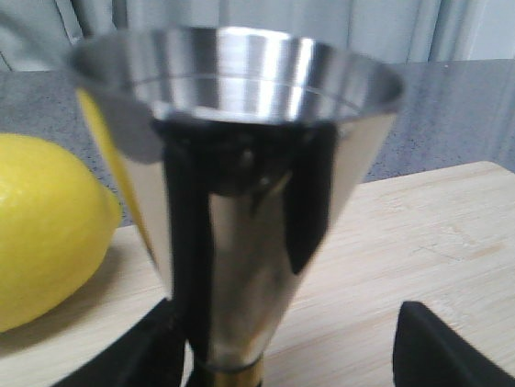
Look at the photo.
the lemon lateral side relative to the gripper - left
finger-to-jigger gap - 3 in
